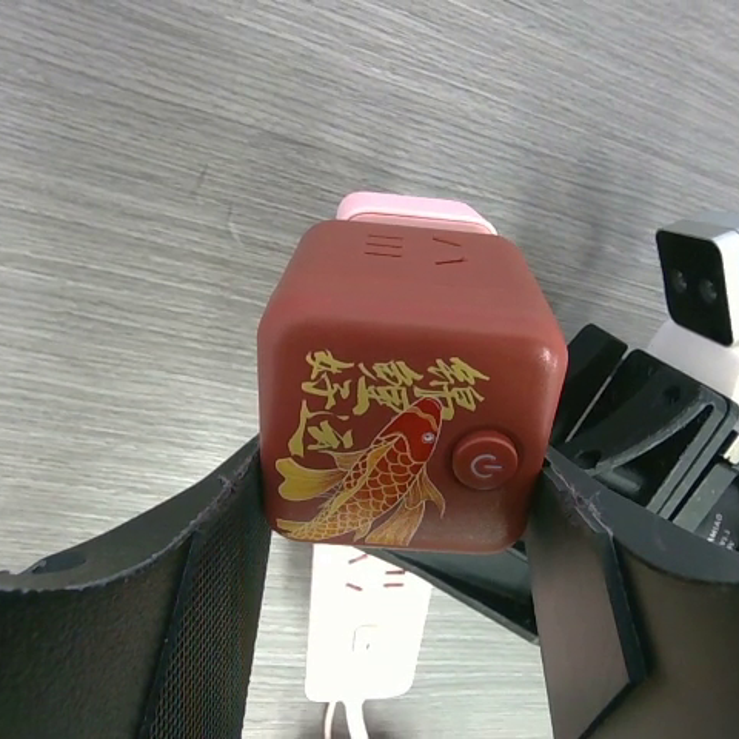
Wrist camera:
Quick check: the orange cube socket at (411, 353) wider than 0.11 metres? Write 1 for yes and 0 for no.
0

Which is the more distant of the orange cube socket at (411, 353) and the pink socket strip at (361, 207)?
That's the pink socket strip.

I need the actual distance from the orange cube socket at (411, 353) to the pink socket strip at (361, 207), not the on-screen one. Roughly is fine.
Estimated: 9 centimetres.

